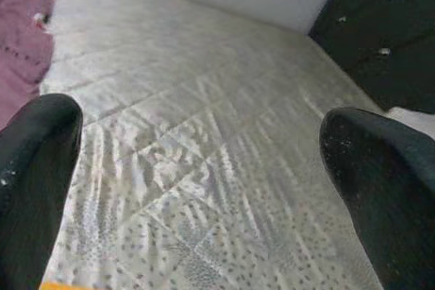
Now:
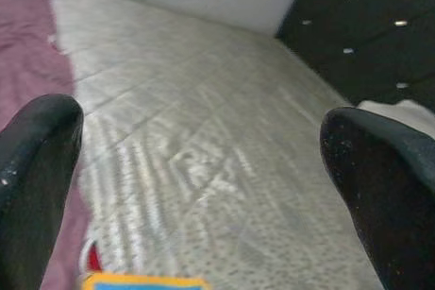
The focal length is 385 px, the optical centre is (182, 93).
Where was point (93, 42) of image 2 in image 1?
[89, 26]
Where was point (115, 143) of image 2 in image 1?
hidden
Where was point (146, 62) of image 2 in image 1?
[143, 49]
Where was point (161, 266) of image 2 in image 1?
[78, 273]
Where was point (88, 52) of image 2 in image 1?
[79, 35]
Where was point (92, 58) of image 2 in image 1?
[82, 40]
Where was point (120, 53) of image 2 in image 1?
[116, 38]
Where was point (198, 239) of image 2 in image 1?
[137, 246]
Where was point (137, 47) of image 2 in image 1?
[138, 34]
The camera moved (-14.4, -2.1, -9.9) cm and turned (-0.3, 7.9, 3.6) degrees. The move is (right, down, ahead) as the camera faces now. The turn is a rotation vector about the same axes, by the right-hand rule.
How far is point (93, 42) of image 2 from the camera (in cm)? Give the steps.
In image 1: (89, 26)
Lens distortion: small
Corrected for the turn = (89, 26) rotated by (0.3, -7.9, -3.6) degrees = (26, 29)
Disparity in x = 26 − 93 = -67 px
Pixels from centre = 26 − 182 = -156 px
Depth = (focal length × move right − pixels from centre × move ahead) ÷ disparity = (385 × (-14.4) − (-156) × (-9.9)) ÷ (-67) = (-5544 − 1544.4) ÷ (-67) = -7088.4 ÷ (-67) = 105.8 cm
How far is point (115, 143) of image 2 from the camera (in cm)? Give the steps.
In image 1: hidden, so can't triangulate
Estimated depth ≈ 73.2 cm
